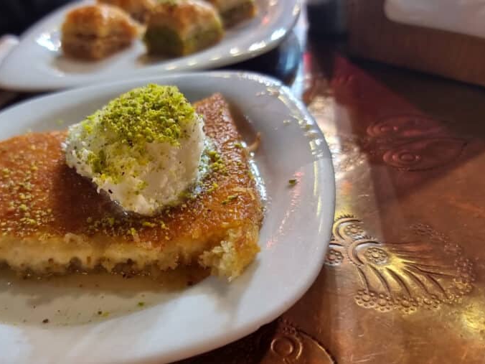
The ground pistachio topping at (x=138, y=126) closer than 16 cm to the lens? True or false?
False.
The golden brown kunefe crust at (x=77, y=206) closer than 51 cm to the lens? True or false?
True.
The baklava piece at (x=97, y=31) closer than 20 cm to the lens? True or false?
False.
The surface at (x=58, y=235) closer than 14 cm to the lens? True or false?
False.
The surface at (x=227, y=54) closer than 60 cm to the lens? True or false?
True.
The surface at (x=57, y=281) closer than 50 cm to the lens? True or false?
True.
